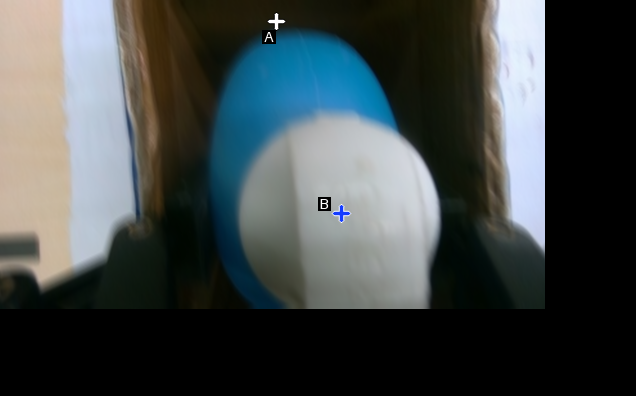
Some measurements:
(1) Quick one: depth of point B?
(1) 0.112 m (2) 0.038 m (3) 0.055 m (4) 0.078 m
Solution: 3
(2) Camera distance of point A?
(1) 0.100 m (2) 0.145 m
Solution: 2
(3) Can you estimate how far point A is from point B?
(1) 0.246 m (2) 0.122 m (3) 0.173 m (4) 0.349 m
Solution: 2
